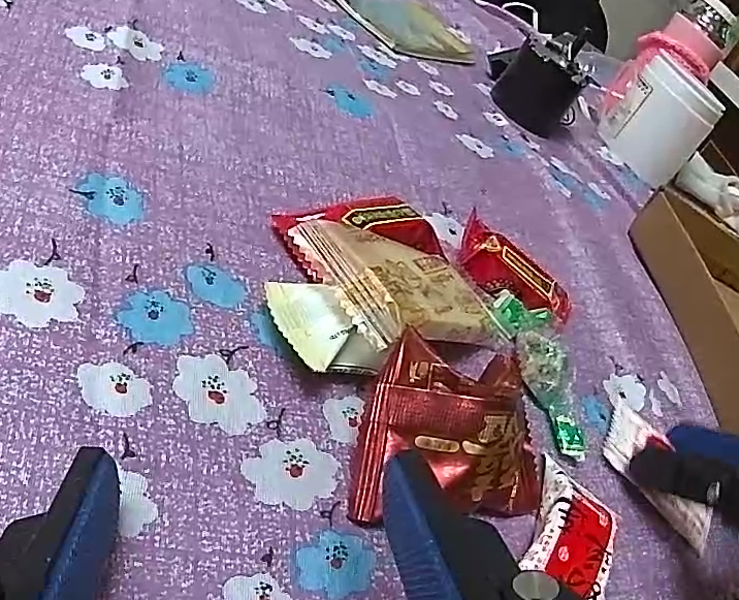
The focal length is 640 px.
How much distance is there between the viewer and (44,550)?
3.15 inches

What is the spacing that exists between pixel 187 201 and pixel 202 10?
167 millimetres

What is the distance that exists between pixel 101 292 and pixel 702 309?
0.327m

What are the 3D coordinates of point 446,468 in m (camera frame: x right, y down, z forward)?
(0.021, 0.044, 0.163)

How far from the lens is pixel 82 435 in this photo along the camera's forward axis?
0.436ft

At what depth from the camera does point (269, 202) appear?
9.05 inches

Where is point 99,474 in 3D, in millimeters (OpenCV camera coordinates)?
(-49, 33, 107)

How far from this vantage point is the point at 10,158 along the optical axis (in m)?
0.174

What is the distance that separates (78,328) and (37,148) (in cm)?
7.4

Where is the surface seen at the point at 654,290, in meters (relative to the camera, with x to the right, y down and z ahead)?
(0.180, -0.005, 0.368)

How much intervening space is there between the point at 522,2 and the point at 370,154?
1.437 metres

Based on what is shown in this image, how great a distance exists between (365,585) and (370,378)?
2.67 inches

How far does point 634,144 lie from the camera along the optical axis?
52.5 cm

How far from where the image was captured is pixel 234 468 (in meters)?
0.151

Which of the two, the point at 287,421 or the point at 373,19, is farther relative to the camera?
the point at 373,19

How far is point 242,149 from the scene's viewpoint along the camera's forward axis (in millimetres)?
244

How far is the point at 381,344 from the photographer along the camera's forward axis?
18.0 cm

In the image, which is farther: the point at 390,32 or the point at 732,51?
the point at 732,51

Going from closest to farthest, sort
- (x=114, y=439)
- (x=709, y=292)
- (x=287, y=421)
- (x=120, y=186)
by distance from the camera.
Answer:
(x=114, y=439)
(x=287, y=421)
(x=120, y=186)
(x=709, y=292)

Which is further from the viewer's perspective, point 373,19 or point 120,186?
point 373,19

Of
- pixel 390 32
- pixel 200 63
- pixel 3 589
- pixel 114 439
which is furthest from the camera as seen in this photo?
pixel 390 32

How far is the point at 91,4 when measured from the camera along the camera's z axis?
0.842ft

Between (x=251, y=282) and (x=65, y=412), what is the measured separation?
0.079m
